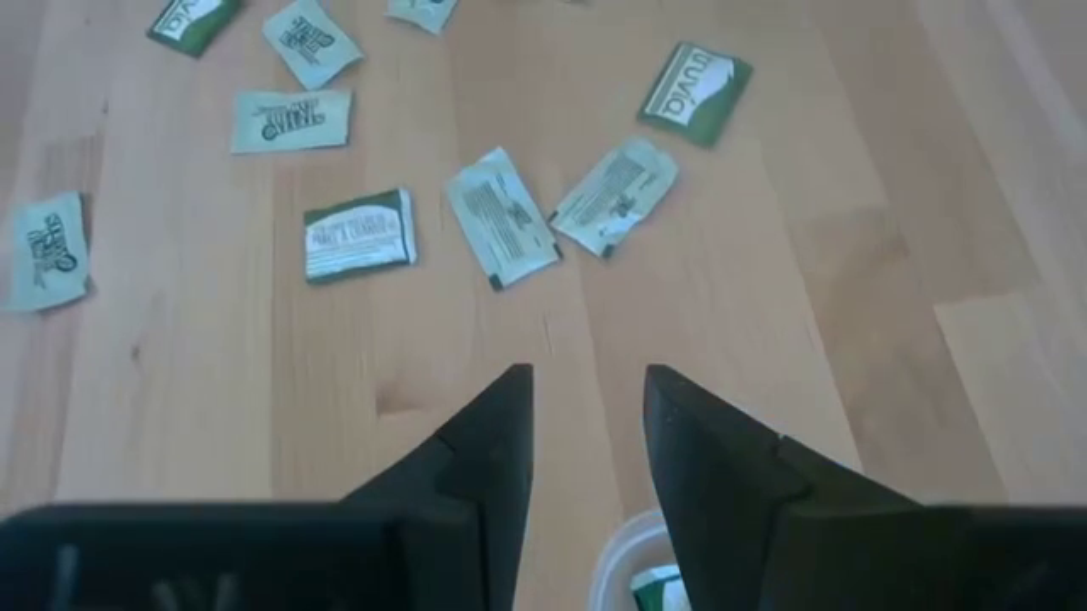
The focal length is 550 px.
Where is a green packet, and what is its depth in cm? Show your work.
Location: (700, 85)
Endpoints: (661, 74), (731, 111)
Size in the image = √((731 - 661)² + (111 - 74)²) = 79 px
Physical size ≈ 4.0 cm
Depth = focal length · physical size / size in the image = 550 · 4.0 / 79 = 27.8 cm
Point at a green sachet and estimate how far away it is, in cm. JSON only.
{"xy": [51, 265], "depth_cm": 26.8}
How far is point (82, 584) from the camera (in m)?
0.036
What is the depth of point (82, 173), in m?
0.286
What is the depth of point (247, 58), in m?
0.300
